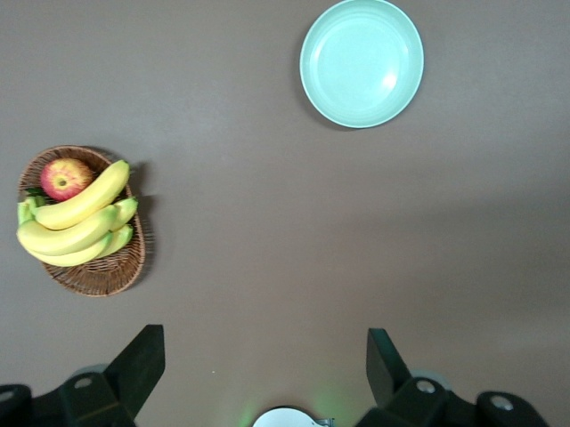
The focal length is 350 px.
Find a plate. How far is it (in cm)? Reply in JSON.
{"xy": [361, 64], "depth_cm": 57.4}
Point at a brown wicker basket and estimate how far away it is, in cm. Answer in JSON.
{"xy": [105, 276], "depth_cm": 65.0}
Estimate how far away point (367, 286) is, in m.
0.661
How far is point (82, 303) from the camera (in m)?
0.679
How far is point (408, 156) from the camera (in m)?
0.606
